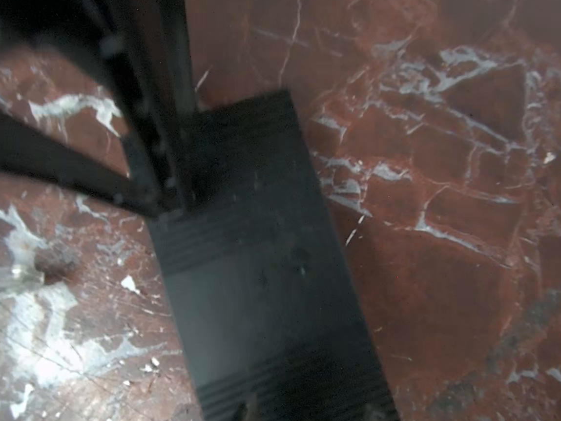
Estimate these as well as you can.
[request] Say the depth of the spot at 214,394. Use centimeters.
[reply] Approximately 11.2 cm.
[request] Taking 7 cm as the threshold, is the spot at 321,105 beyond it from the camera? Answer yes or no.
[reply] Yes.
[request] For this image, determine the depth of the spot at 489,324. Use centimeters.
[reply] Approximately 14.4 cm.
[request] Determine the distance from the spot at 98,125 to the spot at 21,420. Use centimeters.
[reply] Approximately 11.7 cm.
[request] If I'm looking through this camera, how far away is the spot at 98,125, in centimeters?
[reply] Approximately 15.5 cm.
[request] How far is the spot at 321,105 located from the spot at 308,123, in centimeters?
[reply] Approximately 1.0 cm.
